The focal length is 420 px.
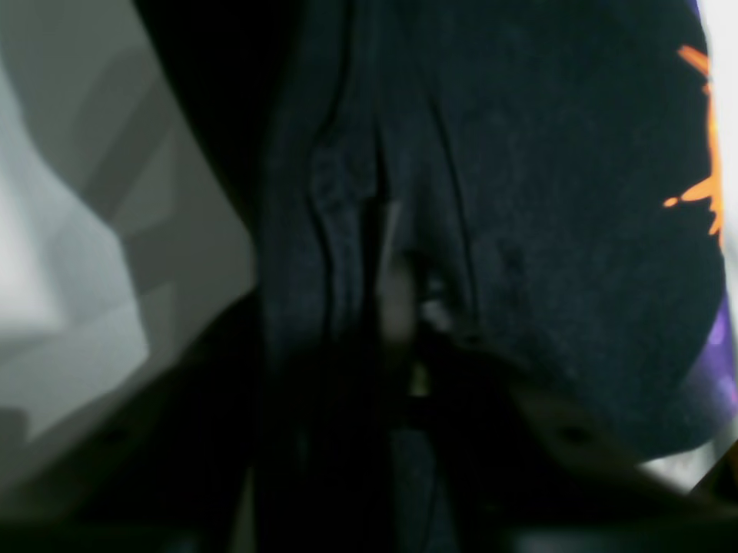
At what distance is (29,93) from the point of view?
8.7 centimetres

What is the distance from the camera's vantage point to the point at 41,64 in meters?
0.088

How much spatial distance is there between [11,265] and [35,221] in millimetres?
10

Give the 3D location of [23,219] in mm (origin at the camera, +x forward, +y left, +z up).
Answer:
(85, 74, 12)

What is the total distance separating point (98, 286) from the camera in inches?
3.68

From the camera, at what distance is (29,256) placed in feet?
0.282

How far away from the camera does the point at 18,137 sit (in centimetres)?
8.5

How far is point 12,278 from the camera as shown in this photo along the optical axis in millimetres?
84

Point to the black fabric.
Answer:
(536,191)

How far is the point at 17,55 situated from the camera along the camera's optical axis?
3.37 inches

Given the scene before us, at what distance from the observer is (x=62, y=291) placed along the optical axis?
0.089 m

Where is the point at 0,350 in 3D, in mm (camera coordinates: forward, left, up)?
(84, 79, -16)
